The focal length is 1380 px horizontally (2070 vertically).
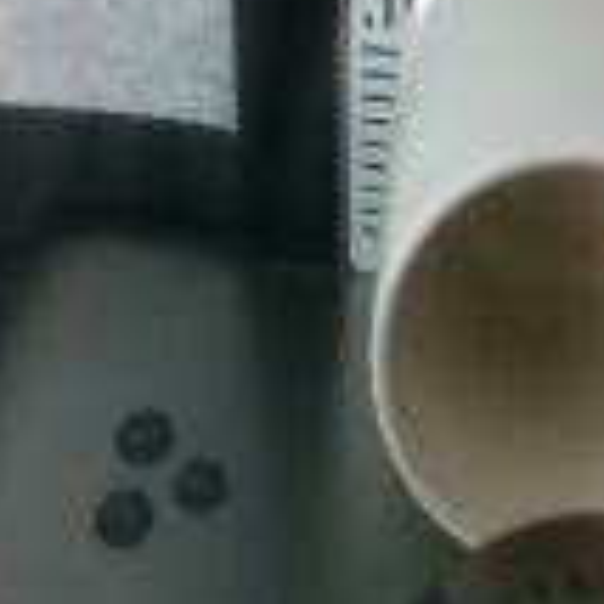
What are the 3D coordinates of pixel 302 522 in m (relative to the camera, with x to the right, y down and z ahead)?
(0.000, 0.041, 0.384)

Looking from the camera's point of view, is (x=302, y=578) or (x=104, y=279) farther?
(x=104, y=279)

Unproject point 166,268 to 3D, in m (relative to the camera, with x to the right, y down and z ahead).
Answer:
(-0.044, -0.007, 0.448)

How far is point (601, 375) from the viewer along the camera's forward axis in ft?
1.26

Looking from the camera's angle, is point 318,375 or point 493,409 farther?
point 318,375

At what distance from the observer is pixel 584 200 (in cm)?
40.2

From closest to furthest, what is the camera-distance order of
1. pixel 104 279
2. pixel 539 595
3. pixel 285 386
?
pixel 539 595 < pixel 285 386 < pixel 104 279

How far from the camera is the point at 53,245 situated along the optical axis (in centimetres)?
46.3

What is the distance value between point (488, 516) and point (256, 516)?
2.68 inches

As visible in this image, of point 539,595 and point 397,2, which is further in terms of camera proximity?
point 397,2

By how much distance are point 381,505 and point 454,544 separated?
2.3 centimetres

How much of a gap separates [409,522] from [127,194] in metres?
0.14

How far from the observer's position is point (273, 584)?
1.223 ft

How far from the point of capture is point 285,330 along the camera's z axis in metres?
0.43

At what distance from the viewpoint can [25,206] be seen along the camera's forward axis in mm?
481

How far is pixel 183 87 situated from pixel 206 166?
0.067ft

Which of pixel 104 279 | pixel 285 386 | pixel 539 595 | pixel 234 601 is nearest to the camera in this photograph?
pixel 539 595

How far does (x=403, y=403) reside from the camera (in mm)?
350

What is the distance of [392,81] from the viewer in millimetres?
406

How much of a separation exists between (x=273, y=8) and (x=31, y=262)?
0.334 ft

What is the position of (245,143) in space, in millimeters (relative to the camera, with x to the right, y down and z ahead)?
(-18, -34, 452)

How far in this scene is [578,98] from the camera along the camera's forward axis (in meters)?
0.31

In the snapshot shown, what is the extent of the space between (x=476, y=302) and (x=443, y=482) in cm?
5.4
